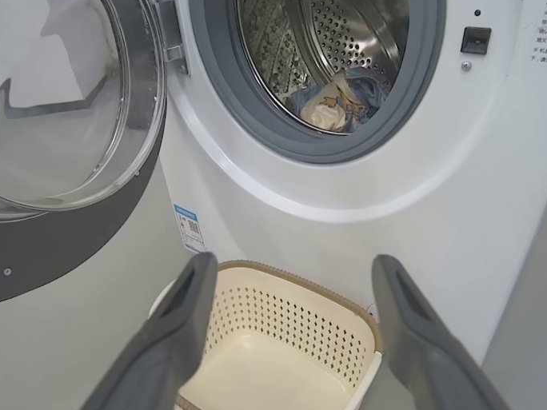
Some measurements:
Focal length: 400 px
Between the blue label at pixel (187, 226) and the basket at pixel (282, 303), the one that comes first in depth is the basket.
The clothes at pixel (339, 102) are at a depth of 60.7 cm.
The picture puts the spot at (451, 144) at a depth of 37.5 cm.
The spot at (476, 165) is at a depth of 35.7 cm.
